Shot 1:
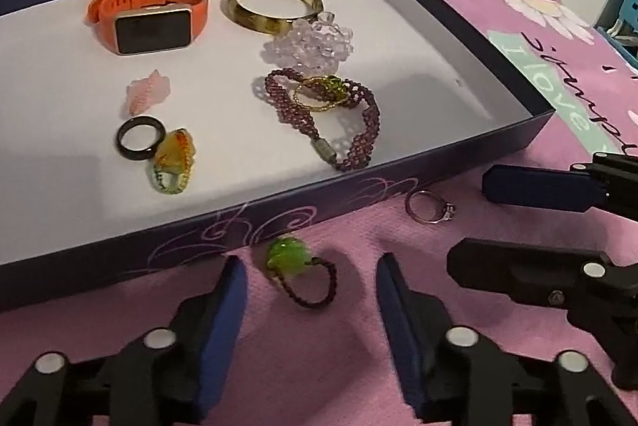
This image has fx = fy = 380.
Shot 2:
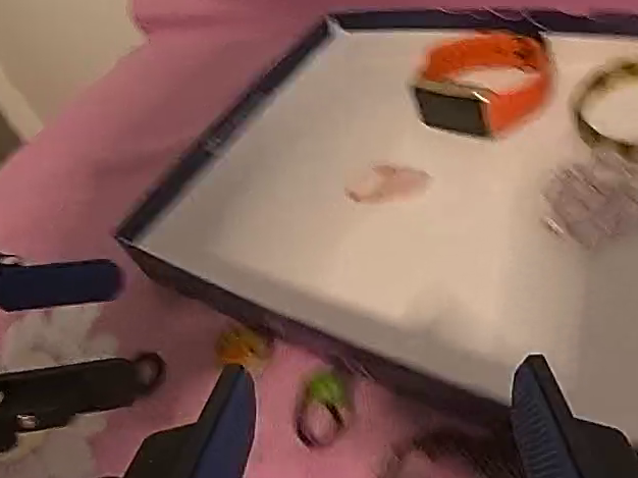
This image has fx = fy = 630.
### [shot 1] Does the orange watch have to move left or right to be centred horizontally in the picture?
right

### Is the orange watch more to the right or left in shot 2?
right

